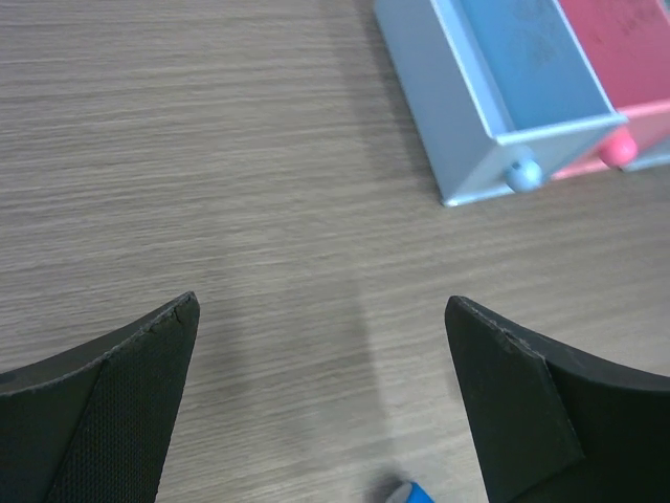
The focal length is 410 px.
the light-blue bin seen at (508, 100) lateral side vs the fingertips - right
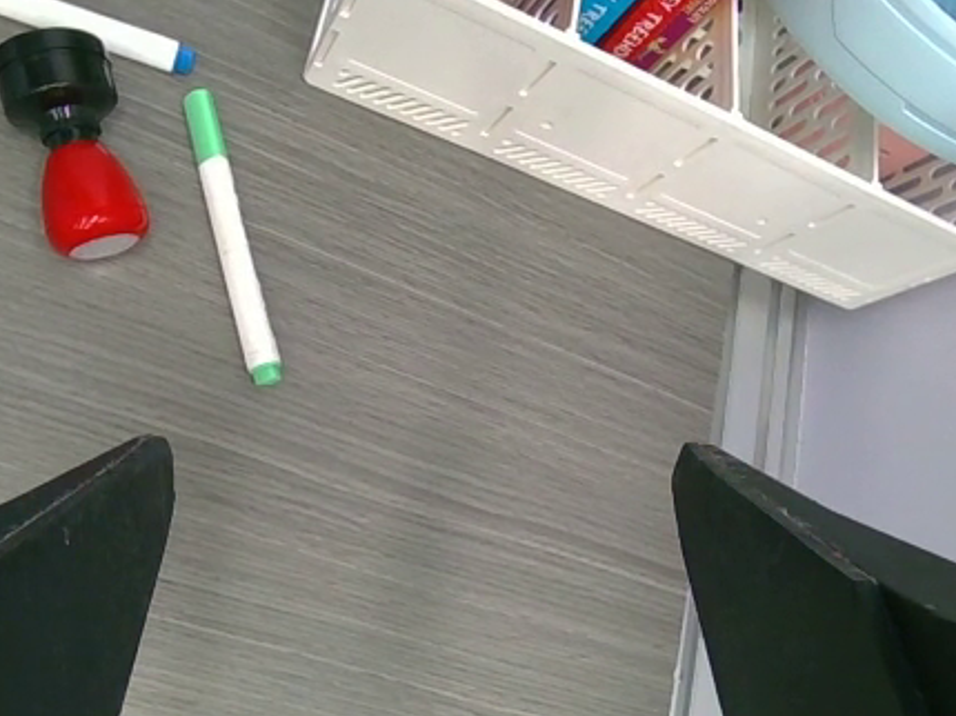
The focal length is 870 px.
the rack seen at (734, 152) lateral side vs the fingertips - right
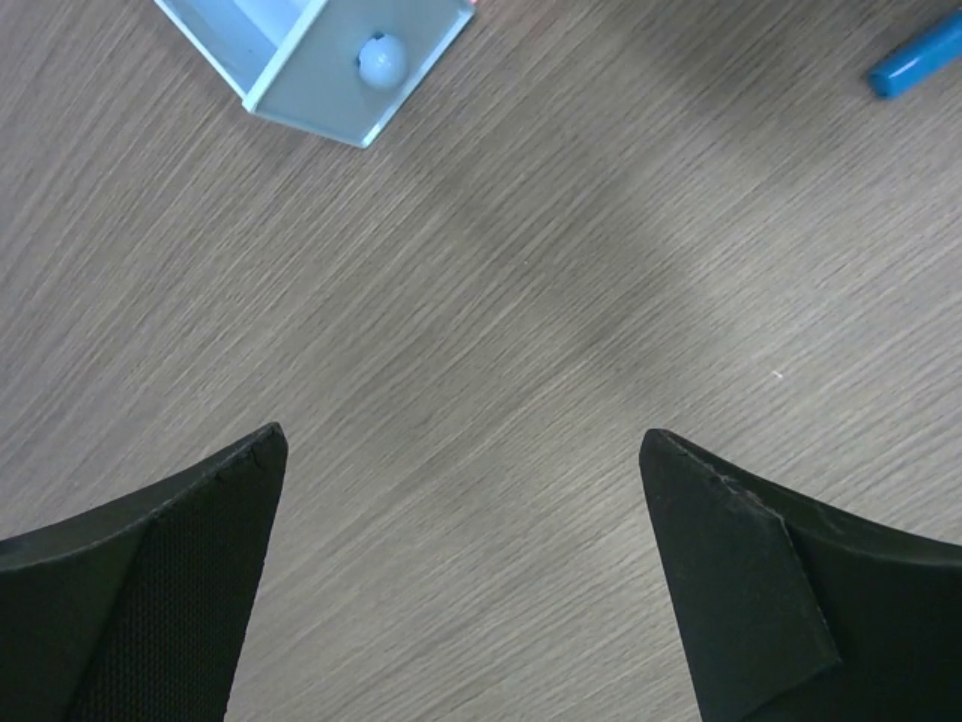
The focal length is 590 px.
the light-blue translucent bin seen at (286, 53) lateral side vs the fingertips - left
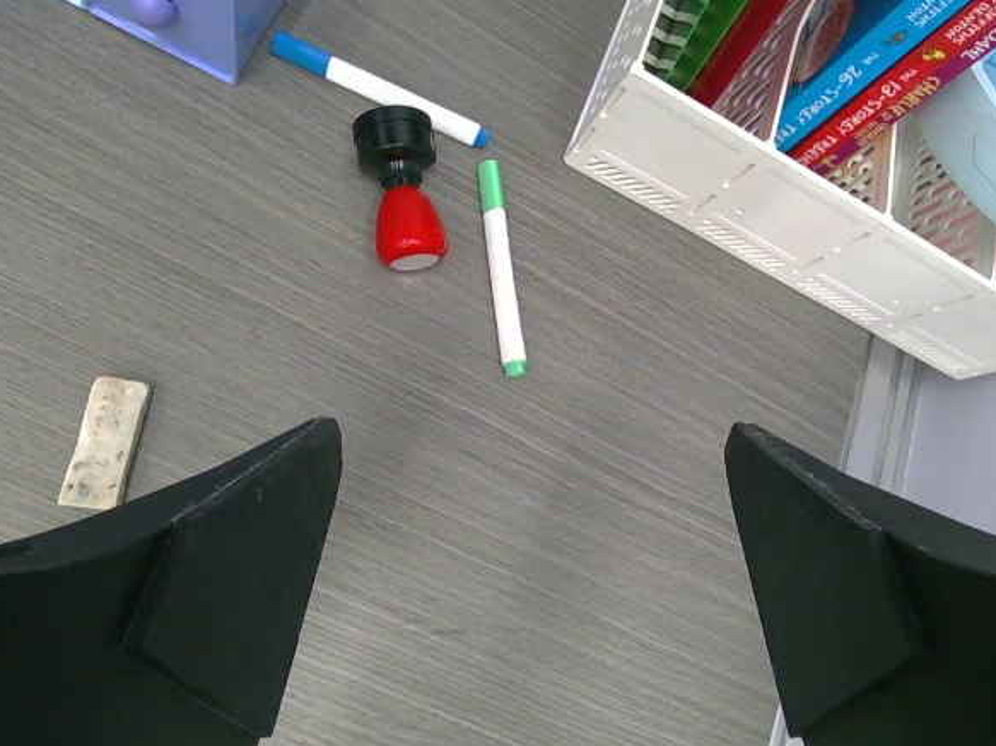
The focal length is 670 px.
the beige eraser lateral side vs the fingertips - left
